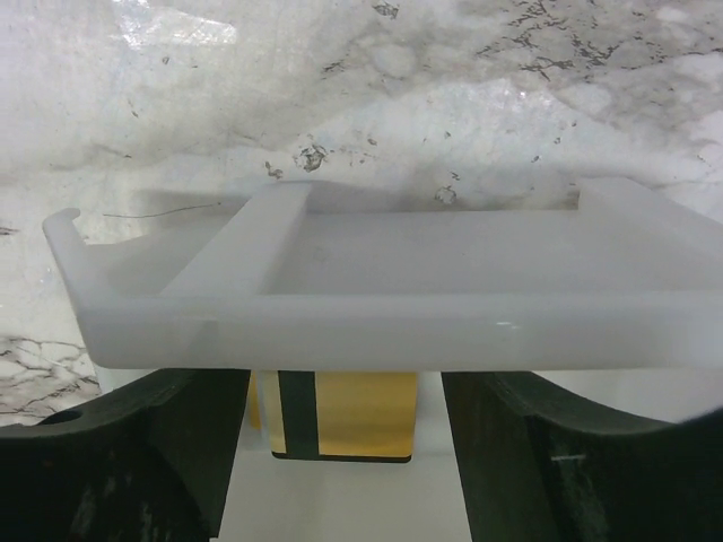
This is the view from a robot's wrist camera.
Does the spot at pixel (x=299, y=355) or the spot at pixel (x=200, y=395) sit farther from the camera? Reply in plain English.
The spot at pixel (x=200, y=395) is further away.
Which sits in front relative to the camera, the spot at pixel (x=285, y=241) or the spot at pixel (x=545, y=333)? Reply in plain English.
the spot at pixel (x=545, y=333)
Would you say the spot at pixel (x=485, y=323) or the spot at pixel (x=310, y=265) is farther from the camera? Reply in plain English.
The spot at pixel (x=310, y=265) is further.
